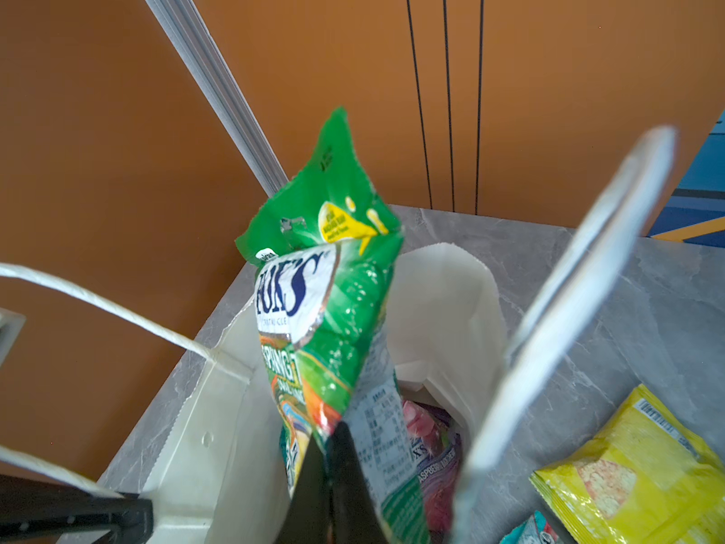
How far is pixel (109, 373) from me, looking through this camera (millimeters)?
451 mm.
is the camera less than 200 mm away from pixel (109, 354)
No.
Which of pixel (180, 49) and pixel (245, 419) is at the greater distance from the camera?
Pixel (180, 49).
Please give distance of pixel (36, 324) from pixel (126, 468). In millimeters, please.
242 mm.
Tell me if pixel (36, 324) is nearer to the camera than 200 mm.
No.
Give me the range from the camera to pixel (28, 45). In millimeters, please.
303 mm.
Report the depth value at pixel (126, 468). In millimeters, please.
440 mm.
